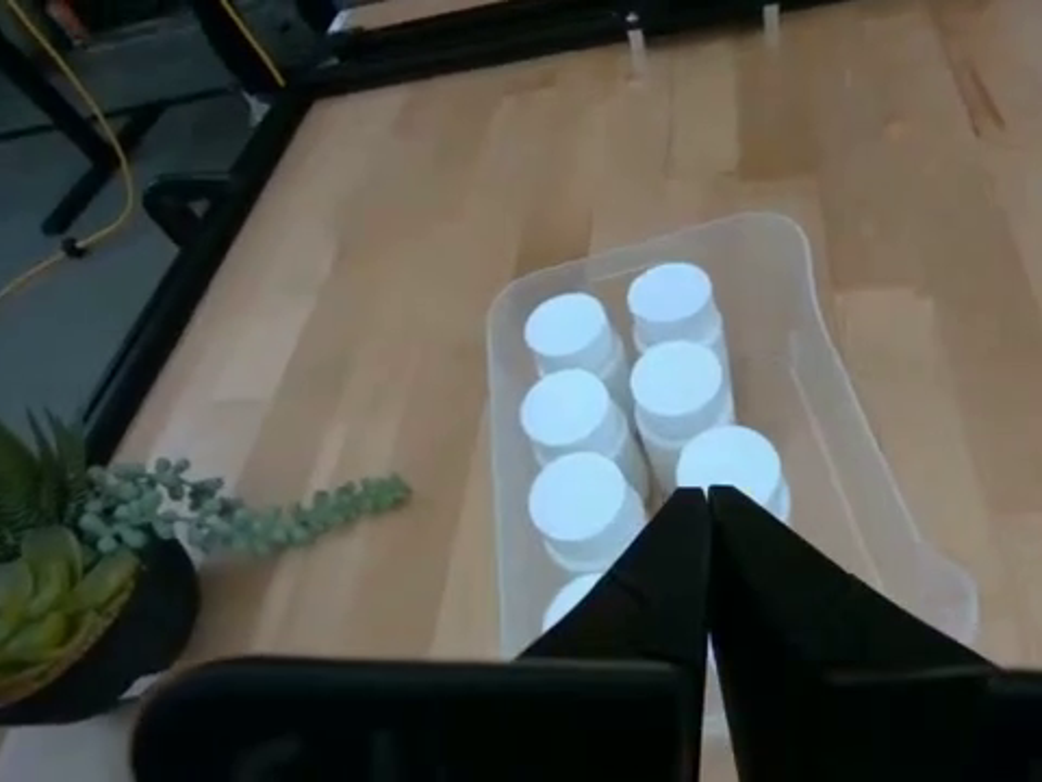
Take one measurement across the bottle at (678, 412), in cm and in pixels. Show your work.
Real size ≈ 3.7 cm
Edge pixels: (637, 426), (729, 395)
Size in the image = √((729 - 637)² + (426 - 395)²) = 97 px
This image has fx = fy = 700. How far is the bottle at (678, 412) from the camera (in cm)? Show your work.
Depth = focal length · real size / size in the image = 700 · 3.7 / 97 = 26.7 cm
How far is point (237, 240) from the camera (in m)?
0.535
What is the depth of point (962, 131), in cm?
42.8
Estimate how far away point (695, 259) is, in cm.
31.7
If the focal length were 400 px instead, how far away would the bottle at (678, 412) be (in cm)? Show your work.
Depth = focal length · real size / size in the image = 400 · 3.7 / 97 = 15.3 cm
